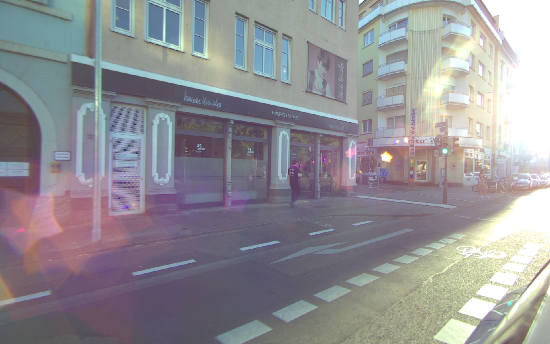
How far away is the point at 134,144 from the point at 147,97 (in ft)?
4.39

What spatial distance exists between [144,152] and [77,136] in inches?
67.1

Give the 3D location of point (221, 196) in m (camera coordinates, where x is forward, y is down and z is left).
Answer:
(10.19, 0.95, 1.80)

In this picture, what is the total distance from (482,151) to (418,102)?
10.8 m

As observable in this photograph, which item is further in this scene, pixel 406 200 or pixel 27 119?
pixel 406 200

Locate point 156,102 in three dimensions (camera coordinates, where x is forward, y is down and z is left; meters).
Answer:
(8.20, -1.84, 3.32)

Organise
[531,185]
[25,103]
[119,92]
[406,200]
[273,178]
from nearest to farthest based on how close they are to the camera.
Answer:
[25,103] < [119,92] < [273,178] < [406,200] < [531,185]

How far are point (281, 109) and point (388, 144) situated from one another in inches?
734

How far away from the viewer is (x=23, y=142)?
261 inches

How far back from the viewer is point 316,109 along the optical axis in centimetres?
1284

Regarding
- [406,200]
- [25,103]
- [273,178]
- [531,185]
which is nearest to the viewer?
[25,103]

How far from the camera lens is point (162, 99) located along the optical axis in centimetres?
821

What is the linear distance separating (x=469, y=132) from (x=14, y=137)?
33105mm

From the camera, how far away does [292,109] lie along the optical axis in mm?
11757

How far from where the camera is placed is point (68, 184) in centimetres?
695

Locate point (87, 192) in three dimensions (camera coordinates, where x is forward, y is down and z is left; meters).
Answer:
(7.03, 0.56, 4.55)

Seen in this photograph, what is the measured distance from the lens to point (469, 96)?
26.8 m

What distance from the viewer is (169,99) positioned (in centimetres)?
845

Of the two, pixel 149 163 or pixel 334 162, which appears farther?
pixel 334 162

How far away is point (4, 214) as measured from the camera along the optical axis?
20.9 feet

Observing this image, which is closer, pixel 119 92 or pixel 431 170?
pixel 119 92

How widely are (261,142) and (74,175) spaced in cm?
670

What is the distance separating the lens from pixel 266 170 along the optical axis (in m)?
11.8
